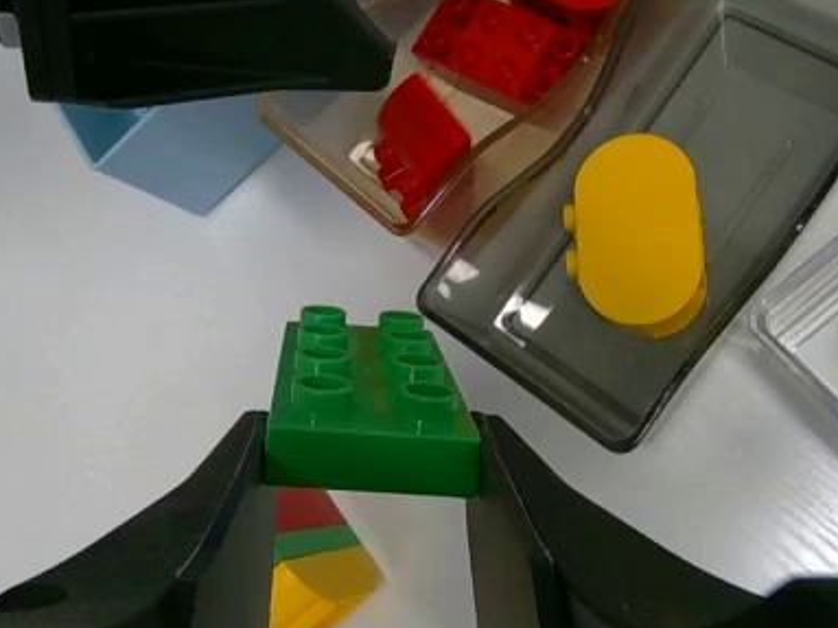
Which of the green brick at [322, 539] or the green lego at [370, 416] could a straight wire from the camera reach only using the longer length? the green brick
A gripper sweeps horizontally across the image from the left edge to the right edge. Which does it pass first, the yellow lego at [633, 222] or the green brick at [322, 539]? the green brick
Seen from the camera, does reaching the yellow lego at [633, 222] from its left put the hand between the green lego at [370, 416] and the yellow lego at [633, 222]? yes
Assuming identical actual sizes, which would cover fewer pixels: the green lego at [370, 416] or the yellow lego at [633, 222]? the yellow lego
